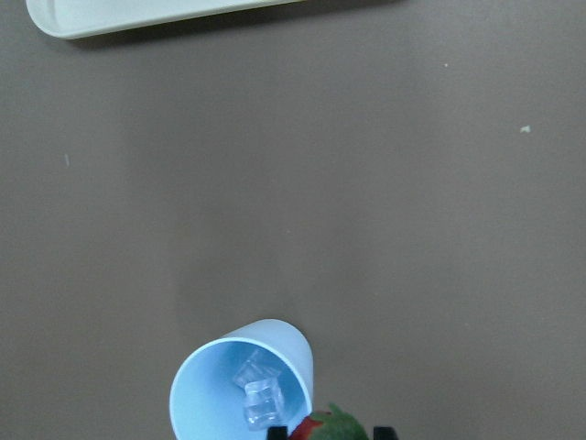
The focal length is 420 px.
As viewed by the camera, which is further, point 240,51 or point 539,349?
point 240,51

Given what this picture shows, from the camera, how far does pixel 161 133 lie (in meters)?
0.316

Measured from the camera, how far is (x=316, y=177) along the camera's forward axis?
294 millimetres

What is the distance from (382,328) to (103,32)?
0.296 metres

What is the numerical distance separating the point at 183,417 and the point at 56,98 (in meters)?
0.260

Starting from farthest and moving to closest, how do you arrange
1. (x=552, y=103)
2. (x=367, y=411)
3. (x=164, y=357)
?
(x=164, y=357) > (x=367, y=411) > (x=552, y=103)

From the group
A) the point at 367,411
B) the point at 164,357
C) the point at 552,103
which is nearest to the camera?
the point at 552,103

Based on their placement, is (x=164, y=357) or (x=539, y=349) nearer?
(x=539, y=349)

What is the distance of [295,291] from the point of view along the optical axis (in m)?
0.298

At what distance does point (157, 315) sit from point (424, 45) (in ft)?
0.884

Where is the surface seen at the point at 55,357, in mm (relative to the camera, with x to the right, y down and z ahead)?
(-190, 110, 336)

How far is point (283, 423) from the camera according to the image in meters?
0.269

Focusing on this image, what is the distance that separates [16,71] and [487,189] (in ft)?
1.206

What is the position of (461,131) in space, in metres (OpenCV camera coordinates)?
(0.109, -0.057, 0.276)

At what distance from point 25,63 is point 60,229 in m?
0.136

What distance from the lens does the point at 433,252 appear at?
281 mm

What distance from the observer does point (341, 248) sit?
0.958 feet

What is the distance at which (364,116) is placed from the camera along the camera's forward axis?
0.943 ft

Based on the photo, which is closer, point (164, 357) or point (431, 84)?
point (431, 84)

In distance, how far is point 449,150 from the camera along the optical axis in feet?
0.911

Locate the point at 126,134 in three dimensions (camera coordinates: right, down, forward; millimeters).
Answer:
(-127, -64, 321)

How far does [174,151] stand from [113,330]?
145mm

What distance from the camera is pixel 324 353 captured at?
0.295 meters
